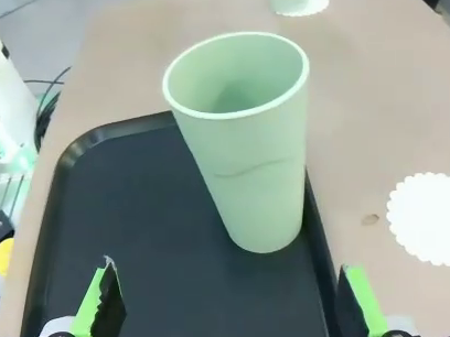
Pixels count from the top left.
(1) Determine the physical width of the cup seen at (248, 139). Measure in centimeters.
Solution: The cup seen at (248, 139): about 7.3 centimeters.
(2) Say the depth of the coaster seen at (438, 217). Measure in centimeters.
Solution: Its depth is about 31.0 centimeters.
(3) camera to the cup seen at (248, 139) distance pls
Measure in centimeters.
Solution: About 21.0 centimeters from the camera.
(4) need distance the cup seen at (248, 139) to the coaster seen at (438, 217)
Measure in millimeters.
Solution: Just about 207 millimeters.
